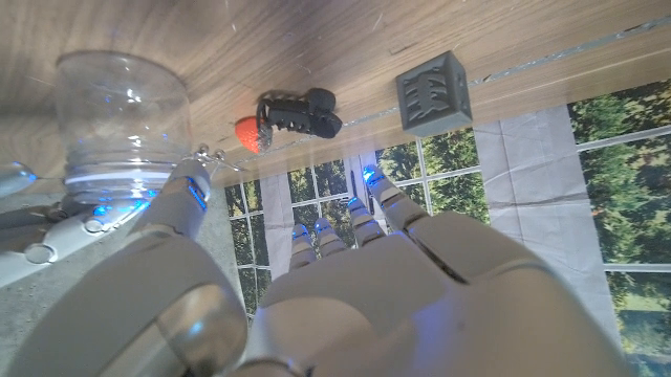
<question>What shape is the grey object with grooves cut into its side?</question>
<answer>Roughly a cube</answer>
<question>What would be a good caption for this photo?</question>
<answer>A robot hand with glowing blue lights reaches towards objects on a wooden table, with greenery behind.</answer>
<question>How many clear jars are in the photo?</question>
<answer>There is one clear jar.</answer>
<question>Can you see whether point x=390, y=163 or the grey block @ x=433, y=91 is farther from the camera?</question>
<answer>Point x=390, y=163.</answer>
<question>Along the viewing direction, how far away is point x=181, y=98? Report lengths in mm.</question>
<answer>Approximately 201 mm.</answer>
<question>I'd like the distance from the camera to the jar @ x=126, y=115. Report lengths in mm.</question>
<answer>Approximately 167 mm.</answer>
